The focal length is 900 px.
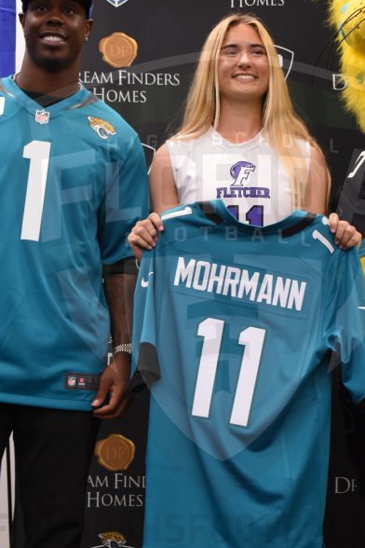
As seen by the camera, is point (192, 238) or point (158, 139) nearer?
point (192, 238)

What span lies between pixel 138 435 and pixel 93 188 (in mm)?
884

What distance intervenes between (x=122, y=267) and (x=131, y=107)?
743mm

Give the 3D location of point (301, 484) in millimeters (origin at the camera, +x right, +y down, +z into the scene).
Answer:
(246, 434, 1844)

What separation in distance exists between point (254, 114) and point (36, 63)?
20.2 inches

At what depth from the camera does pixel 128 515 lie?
8.36 ft

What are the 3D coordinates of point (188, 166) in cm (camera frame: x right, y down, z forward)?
(1, -24, 205)

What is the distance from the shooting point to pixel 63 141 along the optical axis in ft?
6.51

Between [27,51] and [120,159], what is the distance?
327 mm

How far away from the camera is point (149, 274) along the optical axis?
191 cm

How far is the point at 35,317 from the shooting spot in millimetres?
1889

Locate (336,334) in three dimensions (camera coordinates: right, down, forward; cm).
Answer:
(32, 13, 187)

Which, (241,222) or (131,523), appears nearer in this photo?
(241,222)

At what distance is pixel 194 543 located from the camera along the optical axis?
182cm

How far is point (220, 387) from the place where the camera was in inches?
73.5

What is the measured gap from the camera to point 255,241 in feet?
6.29

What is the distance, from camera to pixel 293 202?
202 centimetres

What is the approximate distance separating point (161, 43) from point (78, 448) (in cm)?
129

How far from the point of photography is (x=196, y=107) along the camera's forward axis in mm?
2135

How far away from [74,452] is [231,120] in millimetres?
837
